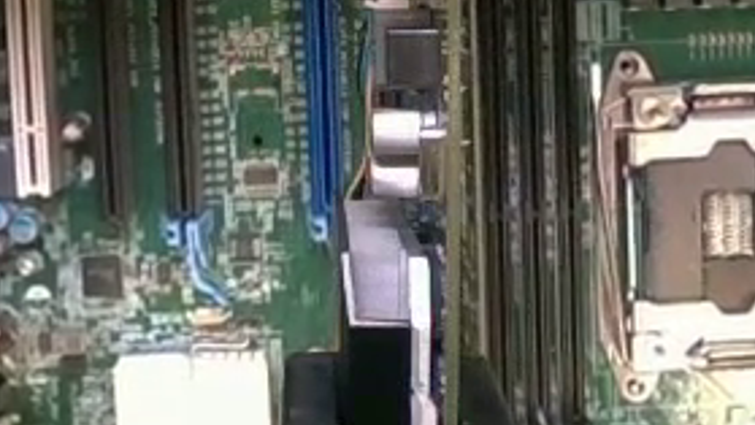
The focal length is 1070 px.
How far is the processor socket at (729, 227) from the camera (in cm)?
30.9
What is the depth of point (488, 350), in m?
0.308
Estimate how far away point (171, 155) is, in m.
0.304
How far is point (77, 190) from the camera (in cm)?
30.7
